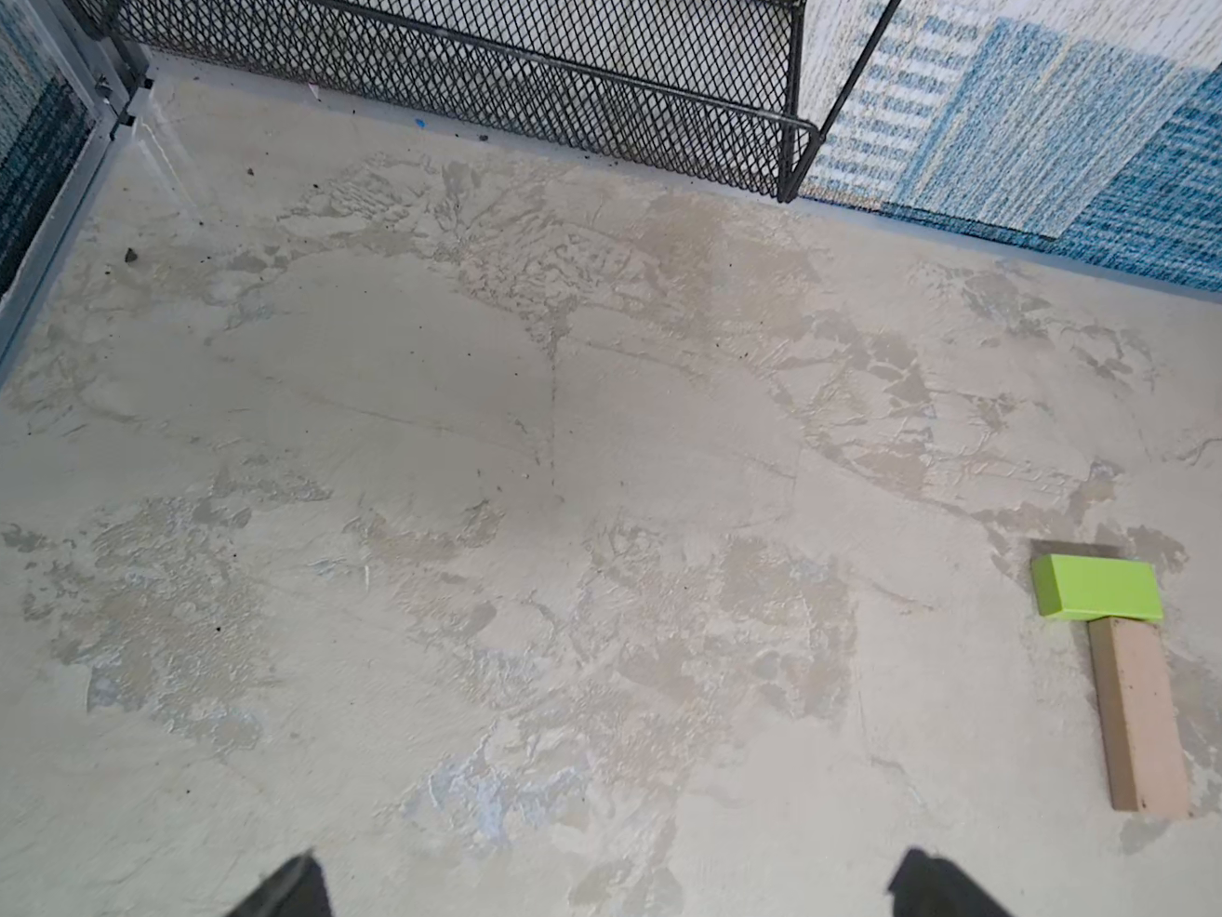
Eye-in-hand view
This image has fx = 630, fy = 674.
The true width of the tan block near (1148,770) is 3.6 cm.
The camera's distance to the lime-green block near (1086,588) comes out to 32.7 cm.
